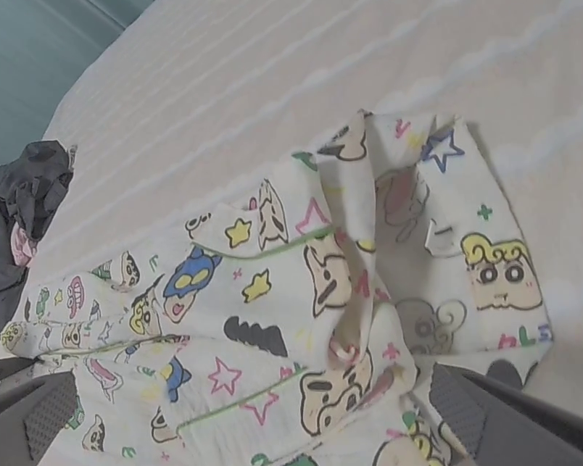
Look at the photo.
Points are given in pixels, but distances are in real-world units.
Give me the direct distance from the spot at pixel (424, 239) to the spot at pixel (116, 248). No need to be exact. Use a full sentence. The Euclidean distance from the spot at pixel (424, 239) to the spot at pixel (116, 248) measures 14 in.
How much depth separates the spot at pixel (116, 248) from the spot at pixel (7, 90)? No need to be exact. Use a full sentence. The spot at pixel (7, 90) sits deeper in the scene than the spot at pixel (116, 248), by 47 in.
Tell me the distance from the viewpoint to the spot at pixel (320, 127). No need to be exact. Use a full sentence. Seen from the camera, the spot at pixel (320, 127) lies at a depth of 11 in.
How far is the spot at pixel (212, 233) from me, looking through this camera? No need to be exact. Use a full sentence. The spot at pixel (212, 233) sits 11 in from the camera.
What's the depth of the spot at pixel (424, 239) in this frame? No need to be exact. Use a full sentence. The spot at pixel (424, 239) is at a depth of 8 in.
When you look at this picture and think about how far things are from the camera, which would you say is nearer, the spot at pixel (141, 371) or the spot at pixel (288, 301)? Use a full sentence. In the comparison between the spot at pixel (141, 371) and the spot at pixel (288, 301), the closer to the camera is the spot at pixel (288, 301).
What distance is there between the spot at pixel (320, 127) and the spot at pixel (7, 90)? No need to be exact. Use a full sentence. The distance from the spot at pixel (320, 127) to the spot at pixel (7, 90) is 86 in.
What is the distance between the spot at pixel (288, 301) and the spot at pixel (212, 233), measured point to point? No need to be exact. Use a full sentence. Measured in 3D, the distance from the spot at pixel (288, 301) to the spot at pixel (212, 233) is 4 in.
